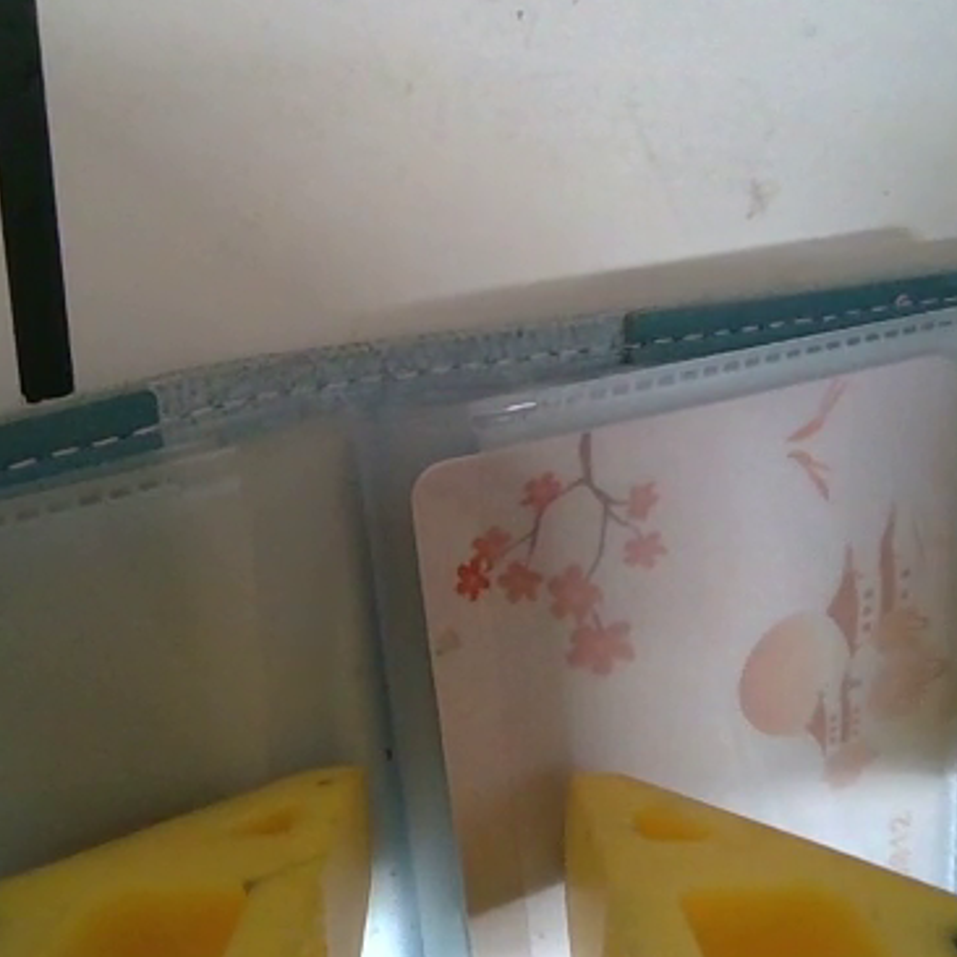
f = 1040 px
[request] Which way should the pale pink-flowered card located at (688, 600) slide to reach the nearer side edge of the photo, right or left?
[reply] right
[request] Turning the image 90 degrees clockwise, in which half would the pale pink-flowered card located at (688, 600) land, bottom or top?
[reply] bottom
